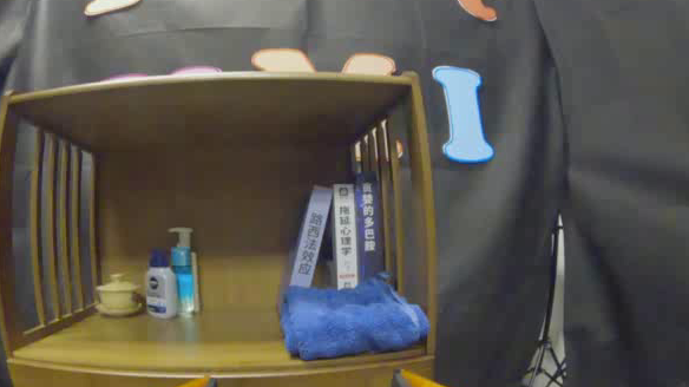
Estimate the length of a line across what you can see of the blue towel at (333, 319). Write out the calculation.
Real size ≈ 16.6 cm
Edge pixels: (282, 326), (420, 308)
Apparent size = sqrt((420 - 282)^2 + (326 - 308)^2) = 139 px
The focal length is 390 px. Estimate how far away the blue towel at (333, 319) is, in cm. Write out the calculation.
Depth = focal length * real size / apparent size = 390 * 16.6 / 139 = 46.6 cm
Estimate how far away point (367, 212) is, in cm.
61.9
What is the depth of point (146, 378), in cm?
38.6
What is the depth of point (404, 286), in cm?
54.0
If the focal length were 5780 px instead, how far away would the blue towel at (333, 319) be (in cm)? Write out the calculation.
Depth = focal length * real size / apparent size = 5780 * 16.6 / 139 = 690.3 cm
